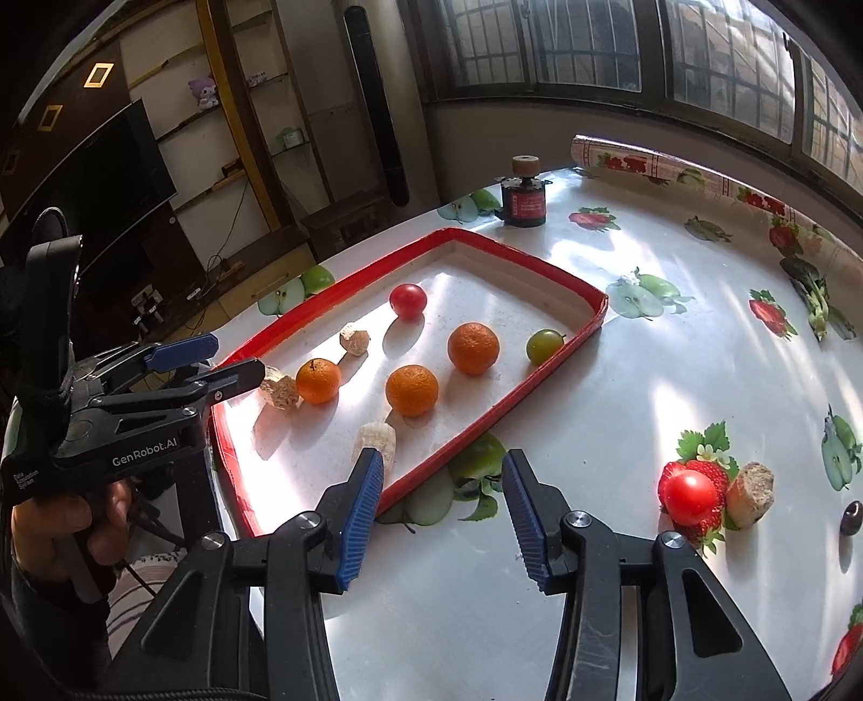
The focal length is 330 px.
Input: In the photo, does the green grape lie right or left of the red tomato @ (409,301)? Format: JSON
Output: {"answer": "right"}
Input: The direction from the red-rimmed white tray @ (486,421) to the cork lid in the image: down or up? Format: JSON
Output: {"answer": "up"}
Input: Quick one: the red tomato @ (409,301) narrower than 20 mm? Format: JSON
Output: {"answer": false}
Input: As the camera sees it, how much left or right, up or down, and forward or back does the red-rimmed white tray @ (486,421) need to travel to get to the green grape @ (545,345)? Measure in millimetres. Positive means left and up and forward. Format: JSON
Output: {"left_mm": -47, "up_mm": 47, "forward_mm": 36}
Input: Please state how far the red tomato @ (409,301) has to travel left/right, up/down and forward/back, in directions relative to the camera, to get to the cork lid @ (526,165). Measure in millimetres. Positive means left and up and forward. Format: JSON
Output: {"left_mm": -130, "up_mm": 187, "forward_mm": 54}
